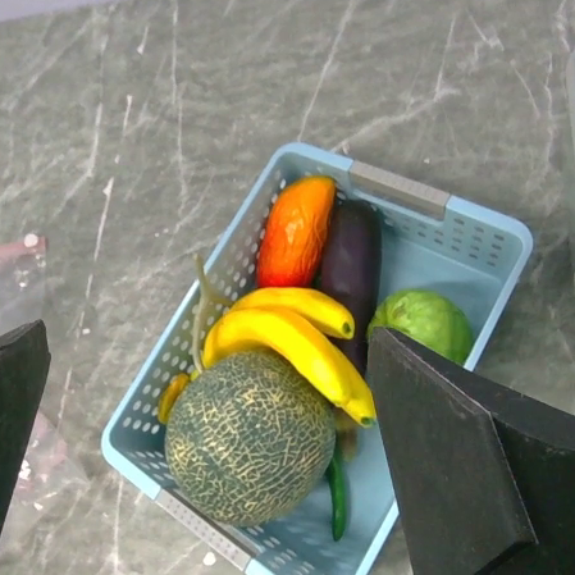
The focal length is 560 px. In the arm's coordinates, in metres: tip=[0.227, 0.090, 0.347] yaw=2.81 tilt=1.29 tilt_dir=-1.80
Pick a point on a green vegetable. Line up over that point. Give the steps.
Green vegetable: at (416, 311)
Where the gripper would land: (369, 444)
Error right in the picture ≈ 0.050 m
Error up in the picture ≈ 0.083 m
Picture right, in the arm's axes = (cos(yaw), sin(yaw)) = (cos(2.81), sin(2.81)) = (-0.946, 0.326)
Picture up, in the arm's axes = (-sin(yaw), cos(yaw)) = (-0.326, -0.946)
Move = error right × picture right + error up × picture up = 0.050 × (-0.946, 0.326) + 0.083 × (-0.326, -0.946) = (-0.074, -0.062) m
Target = tip + move = (0.227, 0.090) + (-0.074, -0.062) = (0.153, 0.028) m
Distance to move = √((-0.074)² + (-0.062)²) = 0.097 m
Lined up before moving (within 0.02 m)? 0.097 ≥ 0.02, so no
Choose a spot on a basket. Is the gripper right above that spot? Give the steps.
Basket: at (455, 245)
Where the gripper would land: (369, 444)
Error right in the picture ≈ 0.086 m
Error up in the picture ≈ 0.148 m
Picture right, in the arm's axes = (cos(yaw), sin(yaw)) = (cos(2.81), sin(2.81)) = (-0.946, 0.326)
Picture up, in the arm's axes = (-sin(yaw), cos(yaw)) = (-0.326, -0.946)
Move = error right × picture right + error up × picture up = 0.086 × (-0.946, 0.326) + 0.148 × (-0.326, -0.946) = (-0.130, -0.112) m
Target = tip + move = (0.227, 0.090) + (-0.130, -0.112) = (0.097, -0.022) m
Distance to move = √((-0.130)² + (-0.112)²) = 0.172 m
Lined up (within 0.02 m)? 0.172 ≥ 0.02, so no
